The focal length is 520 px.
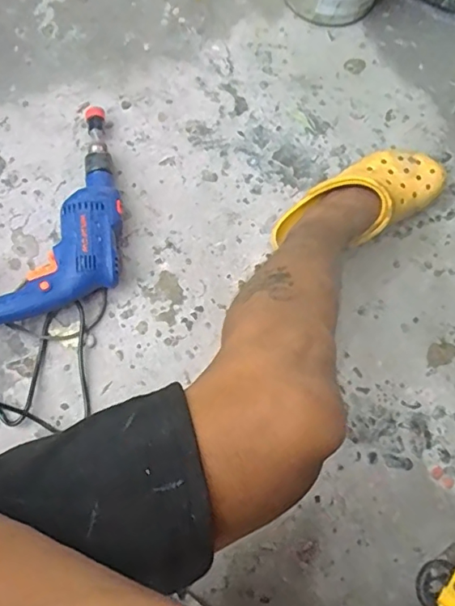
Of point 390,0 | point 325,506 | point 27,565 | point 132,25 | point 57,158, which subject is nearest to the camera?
point 27,565

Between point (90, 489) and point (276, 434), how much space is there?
0.380ft

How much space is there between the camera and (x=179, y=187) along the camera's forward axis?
0.805 m

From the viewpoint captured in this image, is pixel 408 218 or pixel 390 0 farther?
pixel 390 0

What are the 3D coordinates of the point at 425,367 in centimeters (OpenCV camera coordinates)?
(27.5, 9.1, 77.7)

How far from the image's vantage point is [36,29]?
0.841 metres

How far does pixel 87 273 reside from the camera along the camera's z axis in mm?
682

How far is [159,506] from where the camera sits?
0.985 ft

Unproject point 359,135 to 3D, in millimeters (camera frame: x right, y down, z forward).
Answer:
(211, -273, 868)

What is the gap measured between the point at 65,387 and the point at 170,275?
0.722 ft

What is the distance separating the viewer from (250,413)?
0.318m

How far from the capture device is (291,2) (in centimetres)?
92.2

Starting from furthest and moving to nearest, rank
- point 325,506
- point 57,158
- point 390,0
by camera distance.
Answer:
1. point 390,0
2. point 57,158
3. point 325,506

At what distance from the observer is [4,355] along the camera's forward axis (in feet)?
2.257

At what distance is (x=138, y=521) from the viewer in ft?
0.975

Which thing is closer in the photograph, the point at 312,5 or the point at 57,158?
the point at 57,158

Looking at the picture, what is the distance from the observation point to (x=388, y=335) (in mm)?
781

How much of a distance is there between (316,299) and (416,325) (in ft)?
1.336

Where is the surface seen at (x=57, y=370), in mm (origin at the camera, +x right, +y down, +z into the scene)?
(-237, 94, 691)

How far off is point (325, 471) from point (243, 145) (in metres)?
0.507

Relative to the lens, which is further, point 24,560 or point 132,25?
point 132,25

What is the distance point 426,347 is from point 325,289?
388mm

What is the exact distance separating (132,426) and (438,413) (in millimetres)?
562
